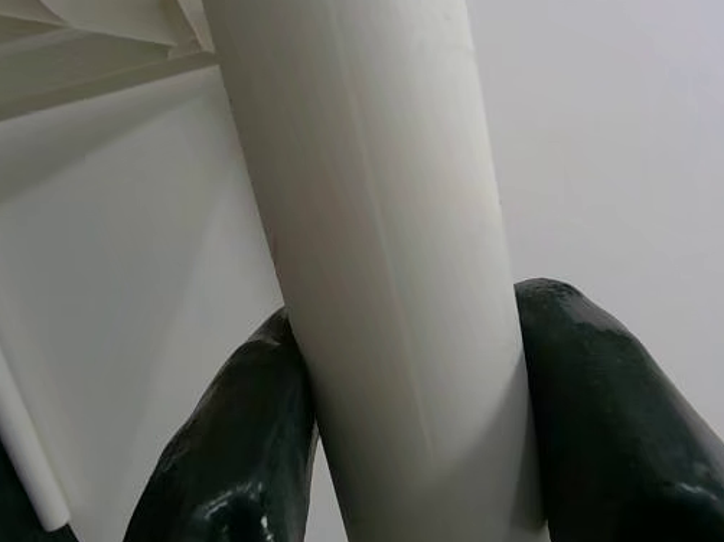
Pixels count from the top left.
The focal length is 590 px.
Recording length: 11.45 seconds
Input: what's the real distance the point at column 486, row 188 to the spot at pixel column 377, row 172
(Unit: cm) Tell me briefly.
Output: They're about 1.5 cm apart.
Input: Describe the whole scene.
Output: A smooth, pale cylinder runs from the top of the photo to the bottom, between two dark gripper fingers. Behind it is a plain light surface, with cream-coloured panels at the top left. Part of another thin white rod-like object shows at the lower left.
Input: Quick one: depth of the spot at pixel column 377, row 172, in cm? Tell me briefly.
Output: 6.5 cm.
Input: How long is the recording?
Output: The recording is 11.45 seconds long.
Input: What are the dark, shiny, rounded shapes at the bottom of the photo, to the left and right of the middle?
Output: They look like the fingers of the gripper.
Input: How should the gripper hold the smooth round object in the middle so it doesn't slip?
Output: Grip firmly from both sides.
Input: Looking at this photo, what's the depth of the point at column 544, row 294, in cm? Tell me briefly.
Output: About 7.7 cm from the camera.
Input: Which would the camera see as farther away: the point at column 303, row 113 or the point at column 38, row 408? Tell me briefly.
Output: The point at column 38, row 408, by depth.
